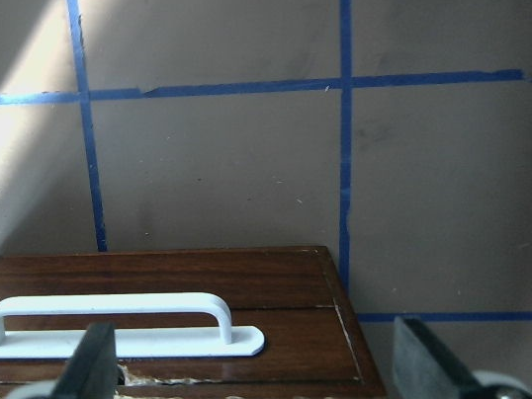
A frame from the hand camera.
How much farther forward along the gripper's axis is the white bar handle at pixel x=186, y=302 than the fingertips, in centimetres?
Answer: 13.0 cm ahead.
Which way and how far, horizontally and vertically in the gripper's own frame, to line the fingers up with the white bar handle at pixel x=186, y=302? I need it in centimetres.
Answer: Move 3.3 cm to the left and 4.6 cm down.
